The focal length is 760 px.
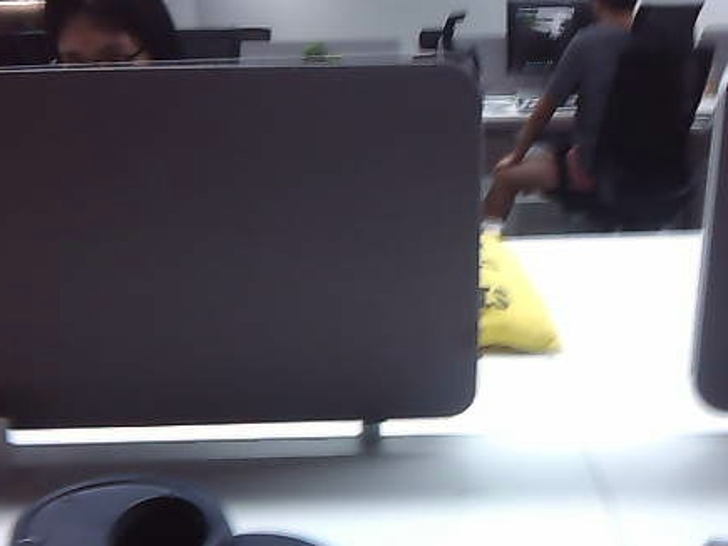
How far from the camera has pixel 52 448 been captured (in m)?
0.74

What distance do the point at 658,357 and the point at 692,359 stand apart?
22.1 cm

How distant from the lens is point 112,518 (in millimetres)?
334

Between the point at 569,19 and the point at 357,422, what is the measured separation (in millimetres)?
3610

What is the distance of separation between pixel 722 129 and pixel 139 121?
0.47 metres

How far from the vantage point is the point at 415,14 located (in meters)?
4.17

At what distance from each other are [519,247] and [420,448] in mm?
729

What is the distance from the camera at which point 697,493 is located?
0.63 metres

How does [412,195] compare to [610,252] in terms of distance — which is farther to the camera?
[610,252]

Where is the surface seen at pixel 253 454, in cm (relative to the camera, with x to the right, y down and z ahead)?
(-10.2, 16.9, 71.0)

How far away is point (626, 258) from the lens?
1.29m

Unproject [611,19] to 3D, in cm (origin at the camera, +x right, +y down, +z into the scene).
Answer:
(97.6, -99.8, 299.3)

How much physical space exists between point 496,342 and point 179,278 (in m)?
0.40

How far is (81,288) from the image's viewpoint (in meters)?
0.68

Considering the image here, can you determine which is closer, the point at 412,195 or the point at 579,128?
the point at 412,195

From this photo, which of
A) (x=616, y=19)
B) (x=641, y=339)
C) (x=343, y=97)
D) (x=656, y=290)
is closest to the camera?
(x=343, y=97)

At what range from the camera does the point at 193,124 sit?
63.4 centimetres

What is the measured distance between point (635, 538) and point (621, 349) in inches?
14.87

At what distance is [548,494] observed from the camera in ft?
2.07

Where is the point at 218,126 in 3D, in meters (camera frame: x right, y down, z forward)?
(-0.117, -0.118, 0.633)

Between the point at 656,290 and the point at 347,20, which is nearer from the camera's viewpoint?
the point at 656,290

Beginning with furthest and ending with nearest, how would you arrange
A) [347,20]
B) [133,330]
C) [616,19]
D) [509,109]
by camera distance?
1. [347,20]
2. [509,109]
3. [616,19]
4. [133,330]

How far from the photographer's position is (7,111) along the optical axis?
0.64 metres
